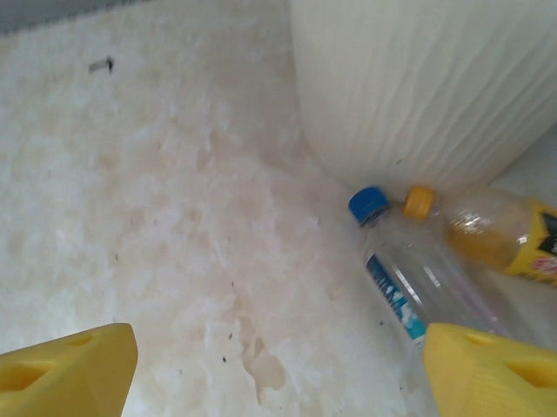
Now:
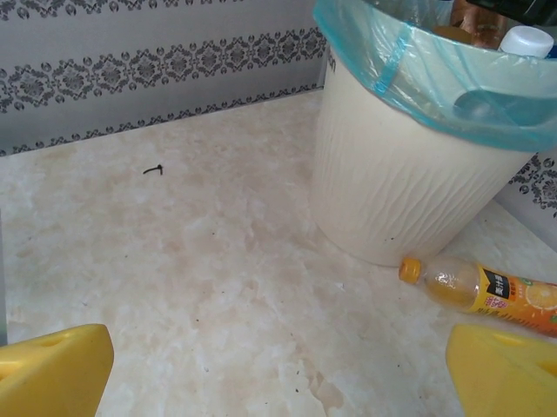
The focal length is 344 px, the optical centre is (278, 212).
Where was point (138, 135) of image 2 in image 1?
[93, 23]
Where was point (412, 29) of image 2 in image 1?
out of view
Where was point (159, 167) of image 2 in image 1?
[109, 61]
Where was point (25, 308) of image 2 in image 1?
out of view
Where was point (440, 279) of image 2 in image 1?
[463, 222]
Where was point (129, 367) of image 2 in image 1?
[26, 309]
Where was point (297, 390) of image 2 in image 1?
[224, 359]
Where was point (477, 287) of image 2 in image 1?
[523, 239]
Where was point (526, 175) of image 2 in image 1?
out of view
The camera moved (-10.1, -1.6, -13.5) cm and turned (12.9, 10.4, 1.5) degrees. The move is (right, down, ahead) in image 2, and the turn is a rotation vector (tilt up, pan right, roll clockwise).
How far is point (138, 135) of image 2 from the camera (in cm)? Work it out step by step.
Match in image 1: (93, 23)
Lens distortion: small
Corrected for the turn = (93, 23) rotated by (-12.9, -10.4, -1.5) degrees = (22, 104)
Parallax in x = 22 - 138 = -116 px
Pixels from centre = 22 - 278 = -256 px
Depth = (focal length * move right - pixels from centre * move ahead) / parallax = (344 * (-10.1) - (-256) * (-13.5)) / (-116) = (-3474.4 - 3456) / (-116) = -6930.4 / (-116) = 59.7 cm
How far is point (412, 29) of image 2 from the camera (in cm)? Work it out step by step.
Match in image 1: out of view, so can't triangulate
Depth by eye: about 24.8 cm
